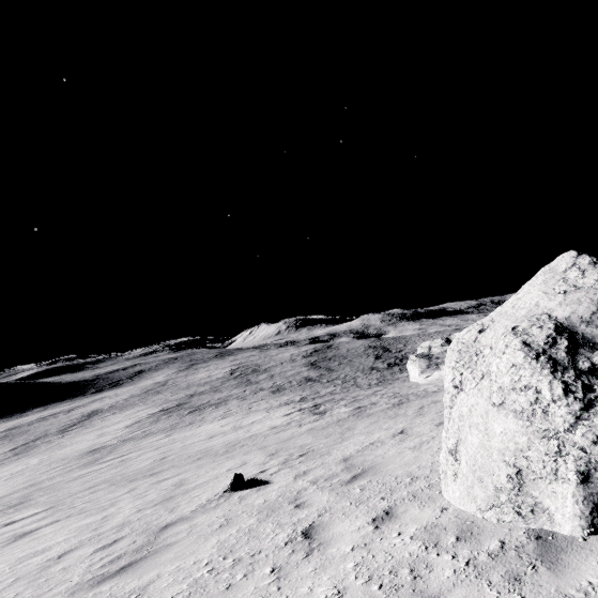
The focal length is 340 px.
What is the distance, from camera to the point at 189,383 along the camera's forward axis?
7977 centimetres

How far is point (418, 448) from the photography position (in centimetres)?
758

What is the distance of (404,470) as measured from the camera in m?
6.30

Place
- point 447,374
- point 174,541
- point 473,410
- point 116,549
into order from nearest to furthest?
point 473,410 < point 447,374 < point 174,541 < point 116,549

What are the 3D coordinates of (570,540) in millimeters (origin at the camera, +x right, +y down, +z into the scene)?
(2284, 2035, 2873)

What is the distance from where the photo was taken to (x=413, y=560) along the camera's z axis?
3323 millimetres

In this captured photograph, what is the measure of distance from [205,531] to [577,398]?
20.1ft

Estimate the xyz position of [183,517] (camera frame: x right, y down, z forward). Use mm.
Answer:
(-2450, 4681, 7572)

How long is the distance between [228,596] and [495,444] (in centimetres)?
331

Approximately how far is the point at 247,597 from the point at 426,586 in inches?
73.1

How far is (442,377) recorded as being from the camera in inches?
1256

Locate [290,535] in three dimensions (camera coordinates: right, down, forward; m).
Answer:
(-0.11, 3.30, 4.89)

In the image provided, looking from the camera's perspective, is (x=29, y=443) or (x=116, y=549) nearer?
(x=116, y=549)

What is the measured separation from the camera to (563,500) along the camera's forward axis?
310 centimetres

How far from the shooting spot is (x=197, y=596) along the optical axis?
13.1ft

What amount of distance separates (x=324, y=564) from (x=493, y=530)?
5.85 feet

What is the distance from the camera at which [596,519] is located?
2.88 meters

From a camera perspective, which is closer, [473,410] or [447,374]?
[473,410]

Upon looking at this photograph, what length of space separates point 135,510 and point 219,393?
54.1 meters

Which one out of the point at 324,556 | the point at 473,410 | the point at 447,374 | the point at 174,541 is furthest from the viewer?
the point at 174,541

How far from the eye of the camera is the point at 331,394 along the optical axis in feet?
134

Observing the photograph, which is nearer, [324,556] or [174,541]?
[324,556]

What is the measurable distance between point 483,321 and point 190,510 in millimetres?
7372
